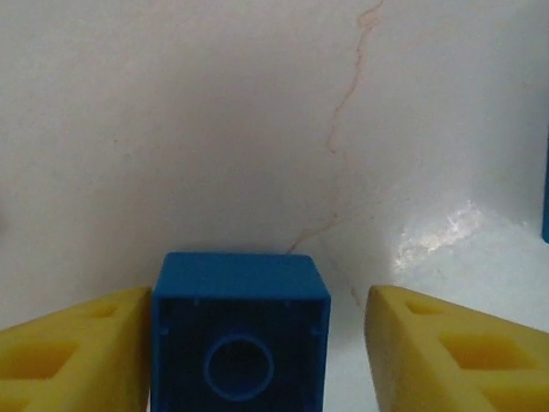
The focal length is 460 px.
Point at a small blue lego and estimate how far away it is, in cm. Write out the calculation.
Position in the image: (239, 295)
Endpoints: (152, 336), (328, 336)
Size in pixels = 328 - 152 = 176 px
True size ≈ 3.1 cm
Distance = focal length · true size / size in pixels = 460 · 3.1 / 176 = 8.1 cm
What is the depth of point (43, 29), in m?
0.095
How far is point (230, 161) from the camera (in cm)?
10.1
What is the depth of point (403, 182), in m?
0.104
